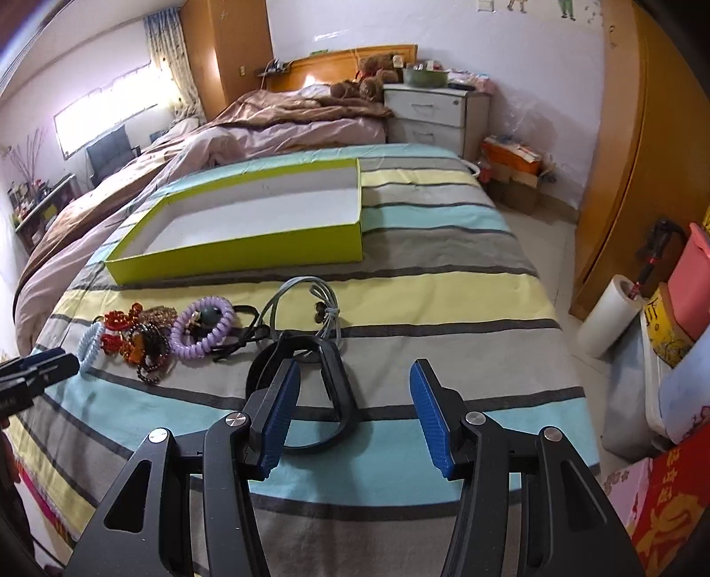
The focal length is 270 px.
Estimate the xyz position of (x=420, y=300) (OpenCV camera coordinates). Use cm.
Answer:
(4.4, 0.2, 17.6)

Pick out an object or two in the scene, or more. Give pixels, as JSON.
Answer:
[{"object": "grey cord", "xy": [305, 302]}, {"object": "black band", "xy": [311, 391]}]

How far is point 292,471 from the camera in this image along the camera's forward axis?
0.108m

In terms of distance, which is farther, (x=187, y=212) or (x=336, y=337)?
(x=187, y=212)

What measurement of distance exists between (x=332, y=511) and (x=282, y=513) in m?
0.023

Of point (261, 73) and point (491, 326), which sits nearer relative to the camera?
point (491, 326)

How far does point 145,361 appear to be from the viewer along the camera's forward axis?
152mm

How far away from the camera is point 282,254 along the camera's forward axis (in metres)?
0.199

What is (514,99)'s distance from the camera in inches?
36.58

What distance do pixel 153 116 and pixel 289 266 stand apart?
10.093 feet

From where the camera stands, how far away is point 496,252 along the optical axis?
0.660 feet

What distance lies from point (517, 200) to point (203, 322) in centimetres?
144.3

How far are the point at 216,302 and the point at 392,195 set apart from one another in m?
0.206

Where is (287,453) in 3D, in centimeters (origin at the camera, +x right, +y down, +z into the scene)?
(-3.2, 7.5, 11.5)

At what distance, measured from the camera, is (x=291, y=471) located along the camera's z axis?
108mm

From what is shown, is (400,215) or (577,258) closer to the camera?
(400,215)

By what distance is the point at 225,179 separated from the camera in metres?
0.299

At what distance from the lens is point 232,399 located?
0.136 metres
